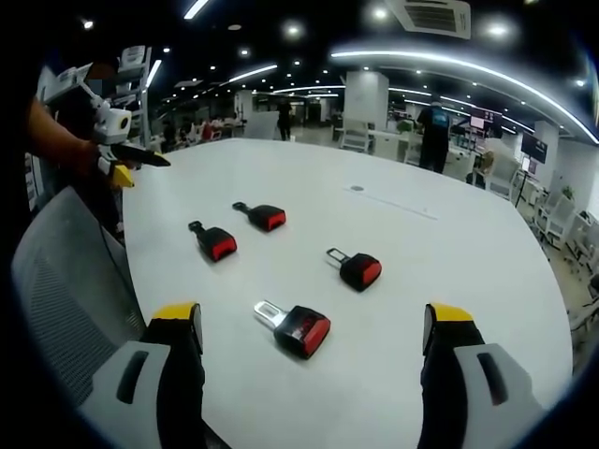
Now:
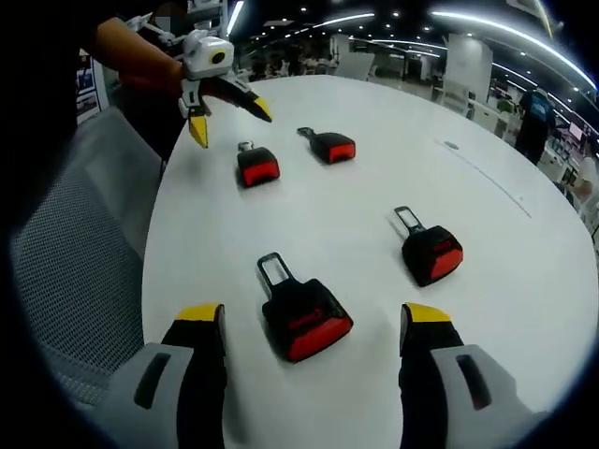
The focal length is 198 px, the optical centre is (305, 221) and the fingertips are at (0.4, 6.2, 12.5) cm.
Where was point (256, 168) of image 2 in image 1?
[220, 246]
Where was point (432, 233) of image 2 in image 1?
[356, 259]
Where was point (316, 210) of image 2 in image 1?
[273, 267]
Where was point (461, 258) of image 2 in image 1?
[381, 268]
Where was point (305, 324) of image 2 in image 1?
[305, 329]
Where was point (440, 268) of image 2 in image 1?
[368, 278]
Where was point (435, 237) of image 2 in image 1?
[359, 260]
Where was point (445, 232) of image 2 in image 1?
[364, 255]
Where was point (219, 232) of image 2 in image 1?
[210, 298]
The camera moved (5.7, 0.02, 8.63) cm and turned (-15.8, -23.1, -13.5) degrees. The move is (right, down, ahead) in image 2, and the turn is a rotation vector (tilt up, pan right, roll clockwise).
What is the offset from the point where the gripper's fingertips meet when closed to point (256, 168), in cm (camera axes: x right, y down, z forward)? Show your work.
In image 1: (220, 246)
Lens distortion: too large to triangulate
Depth by eye ≈ 24.3 cm
Right of the camera ≈ -6.2 cm
Down from the camera ≈ -6.7 cm
Offset = (right, down, depth) − fingertips = (-6.2, -6.7, 24.3) − (0.4, 6.2, 12.5) = (-6.6, -12.9, 11.8) cm
Between the fingers? no
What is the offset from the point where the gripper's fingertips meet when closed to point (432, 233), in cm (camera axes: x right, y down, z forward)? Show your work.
In image 1: (356, 259)
Lens distortion: too large to triangulate
Depth by eye ≈ 16.1 cm
Right of the camera ≈ 12.2 cm
Down from the camera ≈ 1.2 cm
Offset = (right, down, depth) − fingertips = (12.2, 1.2, 16.1) − (0.4, 6.2, 12.5) = (11.8, -5.0, 3.6) cm
Between the fingers? no
